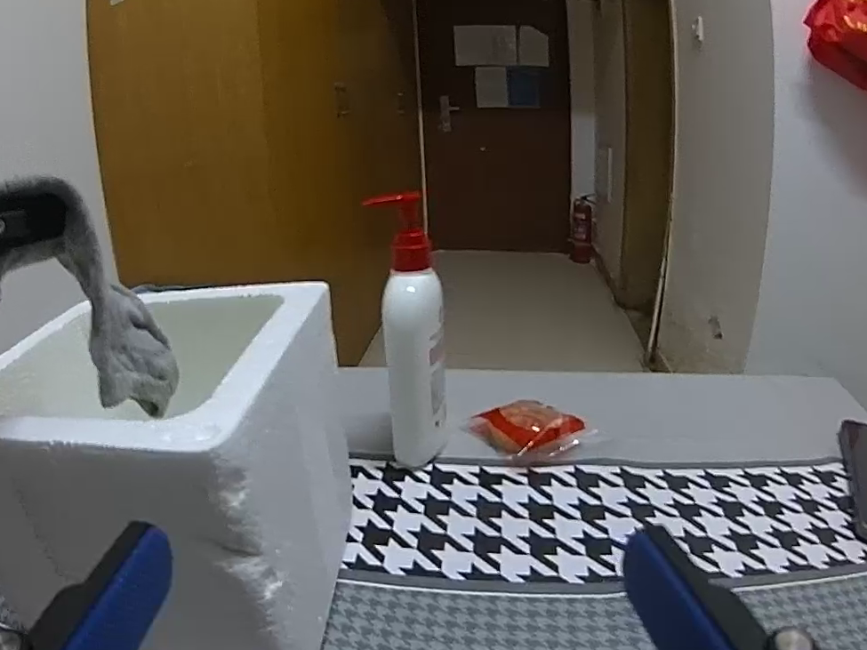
(1) Which is closest to the camera between the sock @ (120, 325) and the box @ (147, 477)?
Solution: box
(2) Can you estimate how far the red snack packet @ (529, 429) is from the houndstooth tablecloth @ (529, 522) in m? A rough figure will do.
Solution: 0.09
(3) How far is it from the sock @ (120, 325) over to the box @ (147, 477) in m? A rough figure will do.
Solution: 0.07
(4) How far is the houndstooth tablecloth @ (529, 522) from where the picture was taken in m? A rough figure will do.
Solution: 0.35
(5) Find the distance between the red snack packet @ (529, 429) and the camera. I need it in m. A rough figure will do.
Solution: 0.41
